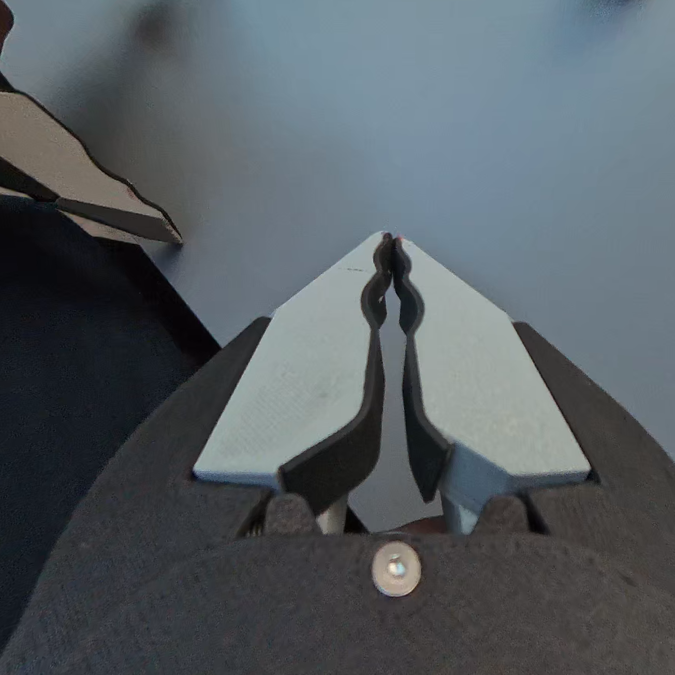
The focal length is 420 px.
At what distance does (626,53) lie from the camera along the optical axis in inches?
6.06

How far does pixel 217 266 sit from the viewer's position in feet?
0.78

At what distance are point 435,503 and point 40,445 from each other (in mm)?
171

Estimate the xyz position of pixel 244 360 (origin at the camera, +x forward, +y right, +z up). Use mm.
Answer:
(90, -18, -4)

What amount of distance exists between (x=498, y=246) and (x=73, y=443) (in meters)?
0.20

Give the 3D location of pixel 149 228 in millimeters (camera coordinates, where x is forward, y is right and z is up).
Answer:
(216, -91, 56)

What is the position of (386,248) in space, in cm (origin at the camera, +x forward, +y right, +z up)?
(12.3, 1.6, 2.8)

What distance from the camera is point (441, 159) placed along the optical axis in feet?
0.62

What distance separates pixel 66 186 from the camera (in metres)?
0.18

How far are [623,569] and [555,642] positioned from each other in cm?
1.3

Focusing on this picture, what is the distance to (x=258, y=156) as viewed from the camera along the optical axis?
0.22 metres

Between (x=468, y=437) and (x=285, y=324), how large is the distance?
0.05 m

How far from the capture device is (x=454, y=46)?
0.18 metres

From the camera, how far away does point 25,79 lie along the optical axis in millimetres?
255

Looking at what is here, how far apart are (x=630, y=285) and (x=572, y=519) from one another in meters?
0.16

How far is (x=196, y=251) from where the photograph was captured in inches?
9.40

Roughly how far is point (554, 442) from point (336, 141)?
0.18 m

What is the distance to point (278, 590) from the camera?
0.05m
